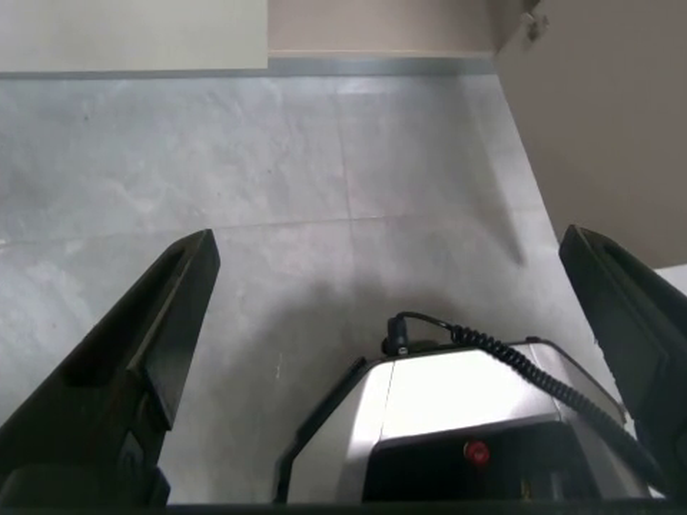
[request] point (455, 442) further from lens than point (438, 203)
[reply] no
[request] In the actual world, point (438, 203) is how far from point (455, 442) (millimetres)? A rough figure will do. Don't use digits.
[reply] four hundred forty-eight millimetres
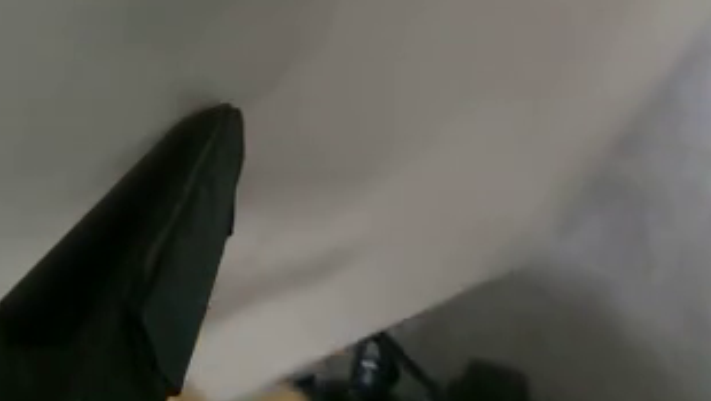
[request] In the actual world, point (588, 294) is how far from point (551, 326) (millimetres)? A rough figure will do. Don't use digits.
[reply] forty-eight millimetres
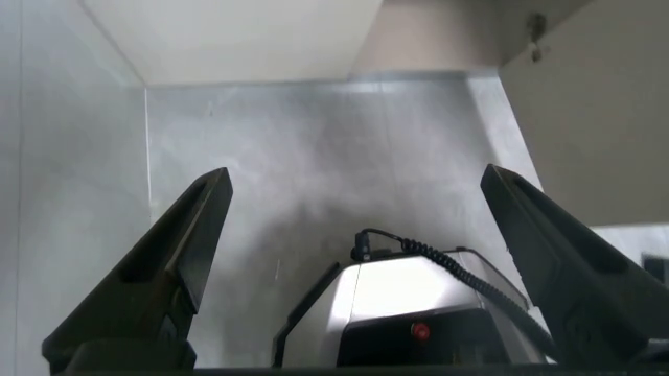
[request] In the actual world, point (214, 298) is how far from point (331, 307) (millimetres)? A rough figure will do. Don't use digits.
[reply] three hundred thirty-two millimetres
